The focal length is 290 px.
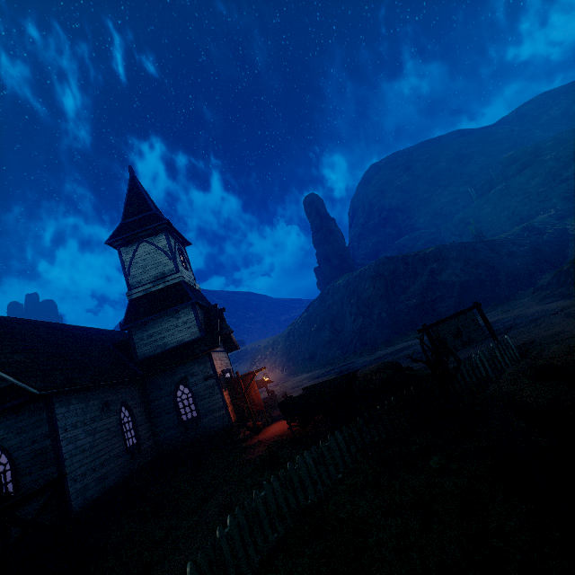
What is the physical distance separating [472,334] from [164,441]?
1537 centimetres

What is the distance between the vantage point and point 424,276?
3828 centimetres

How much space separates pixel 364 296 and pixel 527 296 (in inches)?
863

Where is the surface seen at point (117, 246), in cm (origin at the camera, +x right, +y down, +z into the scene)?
(-1065, -256, 1798)

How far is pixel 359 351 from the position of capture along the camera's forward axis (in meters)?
37.0

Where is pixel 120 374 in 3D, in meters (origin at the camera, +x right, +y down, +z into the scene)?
(-8.02, 4.17, 13.84)

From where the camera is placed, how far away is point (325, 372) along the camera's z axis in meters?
32.2

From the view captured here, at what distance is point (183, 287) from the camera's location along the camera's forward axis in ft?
55.8

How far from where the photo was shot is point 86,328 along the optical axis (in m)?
20.3

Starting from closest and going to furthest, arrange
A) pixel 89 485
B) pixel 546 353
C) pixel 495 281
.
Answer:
pixel 546 353 → pixel 89 485 → pixel 495 281

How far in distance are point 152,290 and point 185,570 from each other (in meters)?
14.1

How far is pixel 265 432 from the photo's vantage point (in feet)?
48.2

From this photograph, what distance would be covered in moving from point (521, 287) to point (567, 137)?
55.5 m

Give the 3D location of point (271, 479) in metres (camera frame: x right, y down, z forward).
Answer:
(-0.31, 3.84, 5.76)

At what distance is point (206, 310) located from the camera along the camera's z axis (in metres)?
18.3

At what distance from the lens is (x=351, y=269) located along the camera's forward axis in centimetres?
7506

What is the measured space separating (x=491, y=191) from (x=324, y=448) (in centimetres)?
7618

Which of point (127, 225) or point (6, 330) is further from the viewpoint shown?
point (127, 225)

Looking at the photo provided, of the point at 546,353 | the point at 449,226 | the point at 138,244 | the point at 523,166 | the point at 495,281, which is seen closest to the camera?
the point at 546,353

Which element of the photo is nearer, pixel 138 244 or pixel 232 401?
pixel 232 401

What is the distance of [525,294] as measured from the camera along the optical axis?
1146 inches

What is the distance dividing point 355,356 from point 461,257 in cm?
1877
